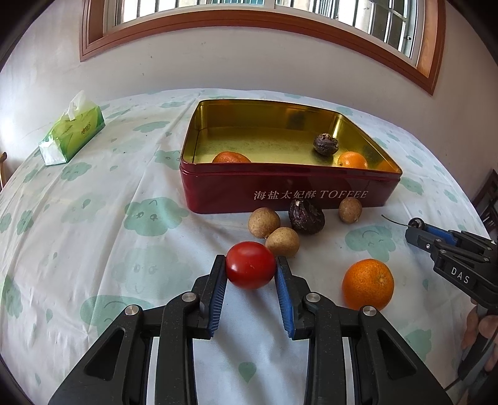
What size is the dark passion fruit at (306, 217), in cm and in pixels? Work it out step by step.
Physical size ≈ 2.9 cm
Edge pixels: (305, 234), (308, 199)
Size in pixels = √((308 - 305)² + (234 - 199)²) = 35 px
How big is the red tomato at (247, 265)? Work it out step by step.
Physical size ≈ 2.9 cm
Edge pixels: (226, 265), (275, 265)
Size in pixels = 275 - 226 = 49 px
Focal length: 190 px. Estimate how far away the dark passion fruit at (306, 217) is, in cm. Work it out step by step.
Distance from the camera = focal length × physical size / size in pixels = 190 × 2.9 / 35 = 15.7 cm
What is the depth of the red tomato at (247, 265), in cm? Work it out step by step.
Distance from the camera = focal length × physical size / size in pixels = 190 × 2.9 / 49 = 11.2 cm
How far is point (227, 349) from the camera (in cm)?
9.6
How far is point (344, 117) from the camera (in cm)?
26.4
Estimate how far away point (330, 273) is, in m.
0.137
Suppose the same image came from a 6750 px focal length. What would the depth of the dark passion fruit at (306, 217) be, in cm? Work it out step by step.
Distance from the camera = focal length × physical size / size in pixels = 6750 × 2.9 / 35 = 559.3 cm
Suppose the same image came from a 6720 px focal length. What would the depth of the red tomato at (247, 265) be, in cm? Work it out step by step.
Distance from the camera = focal length × physical size / size in pixels = 6720 × 2.9 / 49 = 397.7 cm
